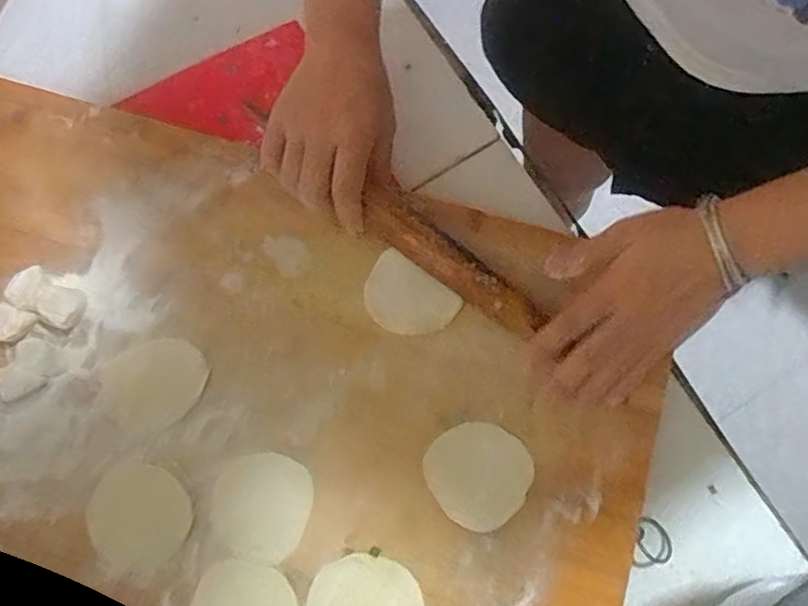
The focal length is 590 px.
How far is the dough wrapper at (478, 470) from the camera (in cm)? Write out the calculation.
Edge pixels: (422, 470), (535, 470)
True span: about 7.7 cm
Apparent span = 535 - 422 = 113 px
Depth = focal length * true span / apparent span = 590 * 7.7 / 113 = 40.2 cm
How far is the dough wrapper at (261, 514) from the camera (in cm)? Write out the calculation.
Edge pixels: (271, 451), (271, 565)
True span: about 7.7 cm
Apparent span = 565 - 451 = 114 px
Depth = focal length * true span / apparent span = 590 * 7.7 / 114 = 39.9 cm
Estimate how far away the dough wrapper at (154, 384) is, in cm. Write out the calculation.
Edge pixels: (99, 379), (208, 378)
True span: about 7.7 cm
Apparent span = sqrt((208 - 99)^2 + (379 - 378)^2) = 109 px
Depth = focal length * true span / apparent span = 590 * 7.7 / 109 = 41.7 cm
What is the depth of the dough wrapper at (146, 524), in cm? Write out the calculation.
Edge pixels: (137, 462), (137, 571)
True span: about 7.3 cm
Apparent span = 571 - 462 = 109 px
Depth = focal length * true span / apparent span = 590 * 7.3 / 109 = 39.5 cm
